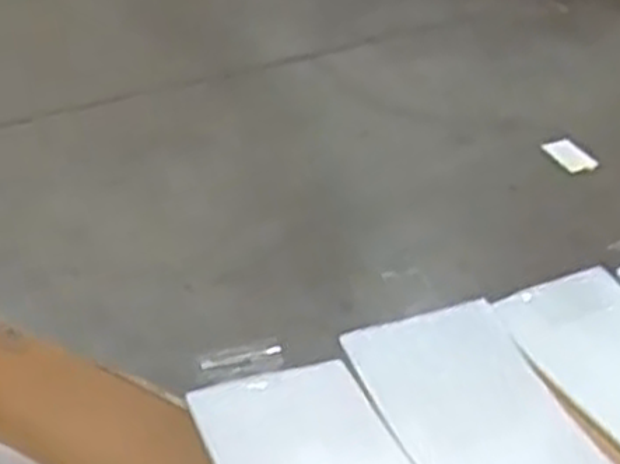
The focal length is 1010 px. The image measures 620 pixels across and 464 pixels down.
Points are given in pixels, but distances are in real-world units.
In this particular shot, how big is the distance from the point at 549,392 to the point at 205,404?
15.9cm

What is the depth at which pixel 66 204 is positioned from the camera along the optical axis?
1.55m

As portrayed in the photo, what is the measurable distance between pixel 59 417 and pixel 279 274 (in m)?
0.84

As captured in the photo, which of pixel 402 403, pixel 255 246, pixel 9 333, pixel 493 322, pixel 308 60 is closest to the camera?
pixel 402 403

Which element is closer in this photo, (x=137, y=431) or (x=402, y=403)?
(x=402, y=403)

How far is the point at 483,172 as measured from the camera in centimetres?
190.7

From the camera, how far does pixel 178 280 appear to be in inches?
63.17

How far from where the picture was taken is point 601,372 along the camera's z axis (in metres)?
0.47

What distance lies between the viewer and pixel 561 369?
0.48m

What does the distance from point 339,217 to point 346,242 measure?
49mm

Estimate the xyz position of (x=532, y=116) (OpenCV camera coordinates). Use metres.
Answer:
(0.417, -0.216, 1.908)

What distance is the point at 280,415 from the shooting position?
0.45m

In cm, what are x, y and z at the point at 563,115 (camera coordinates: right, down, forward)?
(47.0, -21.6, 189.2)

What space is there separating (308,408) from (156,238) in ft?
4.21

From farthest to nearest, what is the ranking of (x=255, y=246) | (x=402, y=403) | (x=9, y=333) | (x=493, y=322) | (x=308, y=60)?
(x=308, y=60), (x=255, y=246), (x=9, y=333), (x=493, y=322), (x=402, y=403)

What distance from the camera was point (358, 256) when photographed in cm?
188.9

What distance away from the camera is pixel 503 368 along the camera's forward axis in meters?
0.48

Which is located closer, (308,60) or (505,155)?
(505,155)

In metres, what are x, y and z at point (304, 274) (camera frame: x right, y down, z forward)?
(-0.010, 0.078, 1.849)

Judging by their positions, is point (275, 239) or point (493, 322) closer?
point (493, 322)

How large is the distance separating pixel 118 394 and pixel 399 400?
0.54 meters

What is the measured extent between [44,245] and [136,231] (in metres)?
0.17

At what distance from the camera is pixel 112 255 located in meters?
1.62
